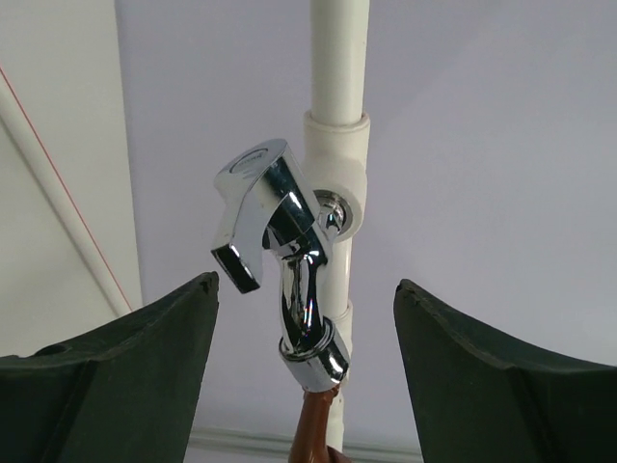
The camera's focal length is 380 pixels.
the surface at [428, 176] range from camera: 63.9 centimetres
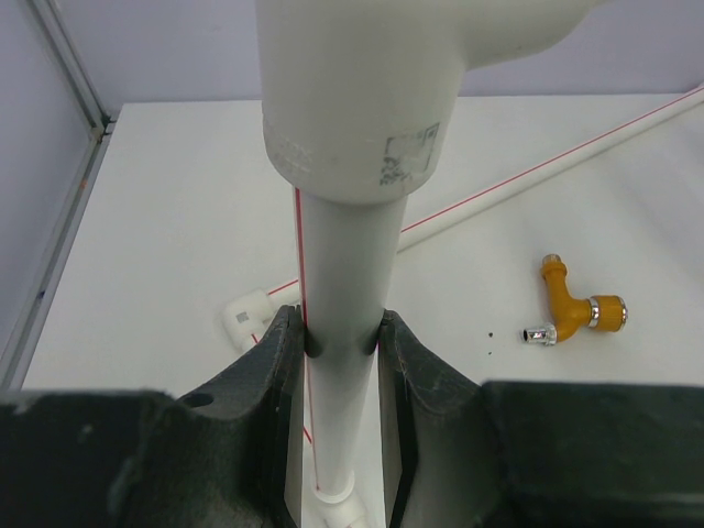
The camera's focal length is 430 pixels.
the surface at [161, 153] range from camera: 59.9 centimetres
